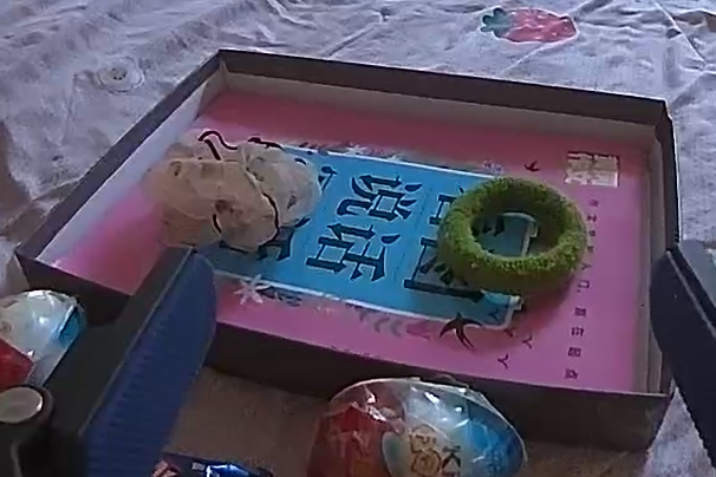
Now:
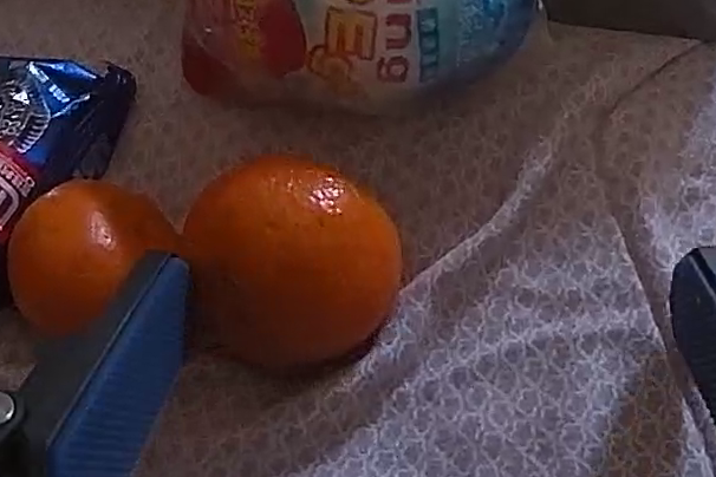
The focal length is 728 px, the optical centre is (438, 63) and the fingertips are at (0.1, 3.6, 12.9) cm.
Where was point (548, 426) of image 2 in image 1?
out of view
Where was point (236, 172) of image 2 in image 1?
out of view
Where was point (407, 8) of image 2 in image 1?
out of view
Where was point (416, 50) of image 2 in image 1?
out of view
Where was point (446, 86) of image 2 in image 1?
out of view
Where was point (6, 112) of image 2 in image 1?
out of view
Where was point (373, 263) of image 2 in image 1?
out of view
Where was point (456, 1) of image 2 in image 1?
[479, 472]
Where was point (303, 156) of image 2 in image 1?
out of view
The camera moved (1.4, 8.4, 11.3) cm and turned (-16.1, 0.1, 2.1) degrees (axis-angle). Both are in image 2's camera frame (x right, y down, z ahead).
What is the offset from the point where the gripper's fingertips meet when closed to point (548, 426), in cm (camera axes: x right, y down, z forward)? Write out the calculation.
Same point in image 1: out of view, so can't triangulate
Estimated depth ≈ 11.2 cm
Right of the camera ≈ 1.9 cm
Down from the camera ≈ 6.2 cm
From the fingertips = (right, down, depth) - fingertips = (1.9, 6.2, 11.2) - (0.1, 3.6, 12.9) = (1.8, 2.6, -1.7) cm
If I closed now, would that point be between the fingertips? no
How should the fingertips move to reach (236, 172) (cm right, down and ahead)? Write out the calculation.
Same point in image 1: out of view, so can't triangulate
Estimated depth ≈ 12.3 cm
Right of the camera = (x - centre x) × depth / focal length = (236 - 438) × 12.3 / 728 = -3.4 cm
Down from the camera = (y - centre y) × depth / focal length = (172 - 63) × 12.3 / 728 = 1.8 cm
From the fingertips = (right, down, depth) - fingertips = (-3.4, 1.8, 12.3) - (0.1, 3.6, 12.9) = (-3.5, -1.8, -0.6) cm
If I closed now, would that point be between the fingertips? no
